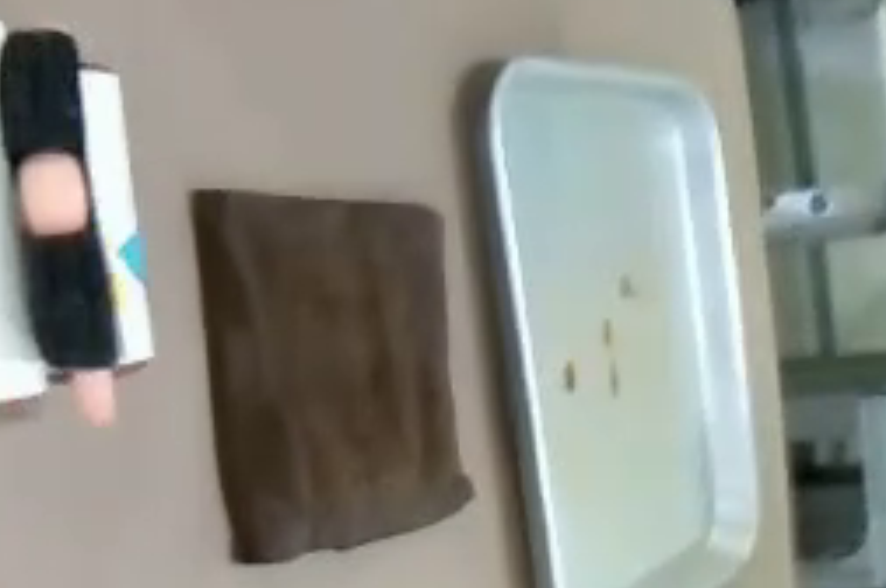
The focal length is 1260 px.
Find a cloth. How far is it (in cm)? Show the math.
Position in the image: (334, 372)
Edge pixels: (313, 199), (351, 547)
Span in the image = √((351 - 313)² + (547 - 199)²) = 350 px
Physical span ≈ 16.2 cm
Depth = focal length × physical span / span in the image = 1260 × 16.2 / 350 = 58.3 cm
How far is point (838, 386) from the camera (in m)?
2.122
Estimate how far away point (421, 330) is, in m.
0.647
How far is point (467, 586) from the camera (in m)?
0.667
